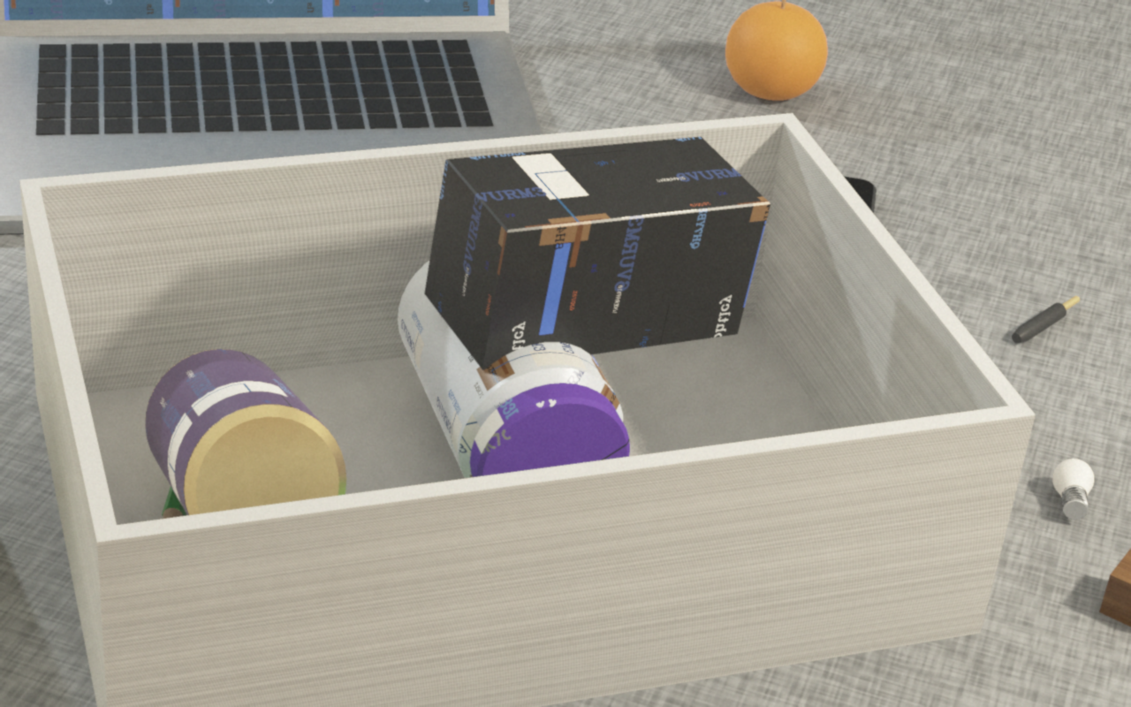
[request] For my depth test, please say which of the plug at (1043, 321) and the can at (238, 437) is the farther object. Format: JSON
[reply] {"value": "plug"}
[request] For my depth test, please say which of the laptop at (245, 82) and pixel (285, 442) is the farther object. Format: JSON
[reply] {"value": "laptop at (245, 82)"}
[request] For my depth test, please say which of the box at (594, 247) and pixel (442, 84) is the farther object. Format: JSON
[reply] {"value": "pixel (442, 84)"}
[request] For my depth test, please say which of pixel (231, 269) and pixel (169, 550) is the farther object. Format: JSON
[reply] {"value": "pixel (231, 269)"}
[request] For my depth test, please say which of pixel (571, 460) and pixel (152, 564) is the farther object. Format: JSON
[reply] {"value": "pixel (571, 460)"}
[request] Can you tell how far pixel (878, 253) is from the camera in mm? No need to be exact. Format: JSON
[reply] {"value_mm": 987}
[request] How far off is the can at (238, 437) from the laptop at (245, 82) in mm? No need to be exact. Format: JSON
[reply] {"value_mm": 480}
[request] What's the distance between the box at (594, 247) and the plug at (1043, 321) in mm? No need to be exact. Format: JSON
[reply] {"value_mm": 329}
